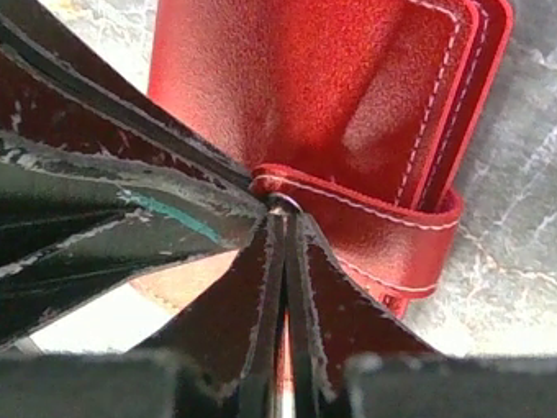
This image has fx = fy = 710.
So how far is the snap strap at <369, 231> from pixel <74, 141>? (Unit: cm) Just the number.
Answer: 6.9
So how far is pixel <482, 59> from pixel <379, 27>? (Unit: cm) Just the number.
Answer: 2.1
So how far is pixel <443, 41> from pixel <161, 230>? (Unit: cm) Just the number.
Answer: 6.4
